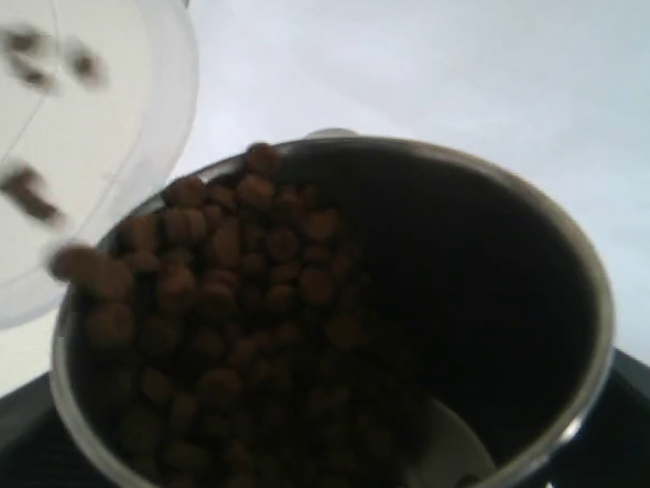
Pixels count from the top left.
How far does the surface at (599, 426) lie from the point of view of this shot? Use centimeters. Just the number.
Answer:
8.2
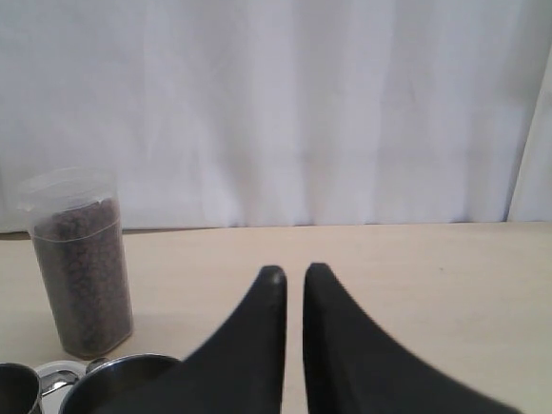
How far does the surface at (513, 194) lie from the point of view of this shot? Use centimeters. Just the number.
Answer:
71.7
